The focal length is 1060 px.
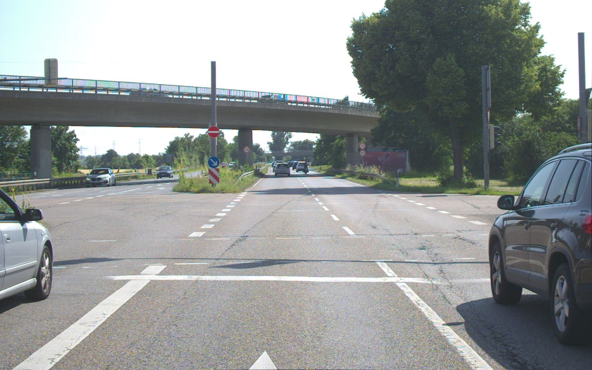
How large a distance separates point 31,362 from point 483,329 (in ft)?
13.7

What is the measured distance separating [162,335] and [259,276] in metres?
4.74

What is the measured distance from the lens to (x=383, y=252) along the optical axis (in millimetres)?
17848

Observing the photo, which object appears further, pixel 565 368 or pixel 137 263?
pixel 137 263

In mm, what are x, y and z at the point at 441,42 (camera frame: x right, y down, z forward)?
(8459, -7938, 60637)

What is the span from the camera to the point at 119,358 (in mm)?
8037

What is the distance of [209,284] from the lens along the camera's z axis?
12875 millimetres

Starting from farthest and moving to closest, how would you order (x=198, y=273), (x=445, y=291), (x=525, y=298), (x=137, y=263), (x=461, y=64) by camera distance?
1. (x=461, y=64)
2. (x=137, y=263)
3. (x=198, y=273)
4. (x=445, y=291)
5. (x=525, y=298)

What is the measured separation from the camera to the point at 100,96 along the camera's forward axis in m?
79.1

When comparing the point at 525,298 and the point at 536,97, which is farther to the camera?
the point at 536,97

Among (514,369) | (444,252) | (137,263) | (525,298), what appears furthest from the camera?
(444,252)

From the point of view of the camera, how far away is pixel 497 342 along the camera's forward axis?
8.98 metres

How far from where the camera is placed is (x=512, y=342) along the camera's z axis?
9.06 meters

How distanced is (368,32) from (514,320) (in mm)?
53090

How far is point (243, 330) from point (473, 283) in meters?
4.83

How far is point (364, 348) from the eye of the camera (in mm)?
8627

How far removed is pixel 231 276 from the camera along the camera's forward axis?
13.7 m

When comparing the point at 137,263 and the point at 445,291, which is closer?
the point at 445,291

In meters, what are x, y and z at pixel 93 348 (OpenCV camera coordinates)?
(-1.60, 1.33, 8.44)

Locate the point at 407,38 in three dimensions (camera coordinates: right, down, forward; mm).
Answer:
(6560, -8184, 61003)

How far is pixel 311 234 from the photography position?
2194cm

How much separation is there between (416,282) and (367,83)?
5039 cm

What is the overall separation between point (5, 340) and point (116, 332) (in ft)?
3.13
